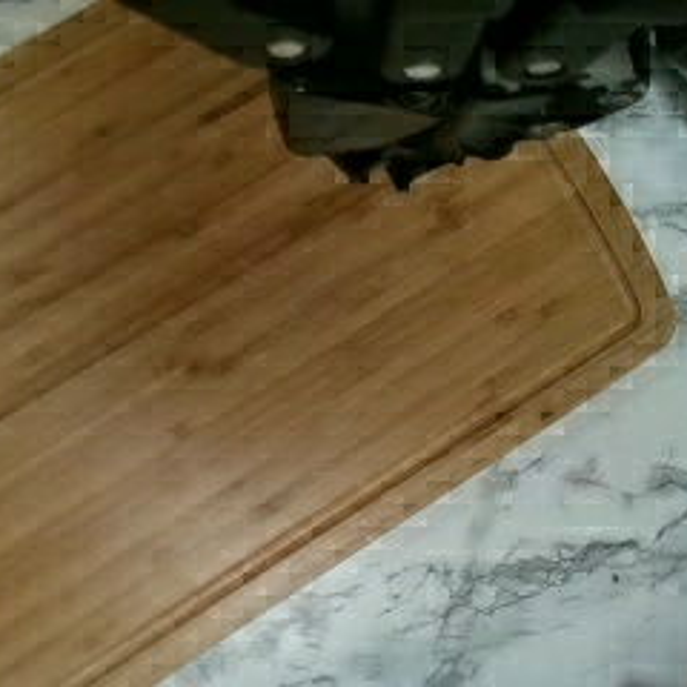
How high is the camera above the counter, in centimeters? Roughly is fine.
42 centimetres

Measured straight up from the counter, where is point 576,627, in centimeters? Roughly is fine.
0 centimetres

